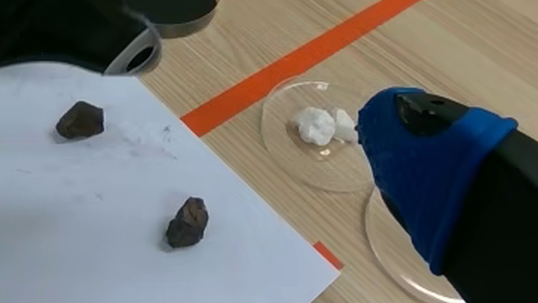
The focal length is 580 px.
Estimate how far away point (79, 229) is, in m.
0.323
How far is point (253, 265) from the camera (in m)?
0.320
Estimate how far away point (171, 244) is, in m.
0.318
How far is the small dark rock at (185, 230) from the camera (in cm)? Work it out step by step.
Real size ≈ 2.9 cm
Edges: (172, 248), (204, 205)
Apparent size = √((204 − 172)² + (248 − 205)²) = 54 px
Distance from the camera = focal length × real size / apparent size = 580 × 2.9 / 54 = 31.1 cm
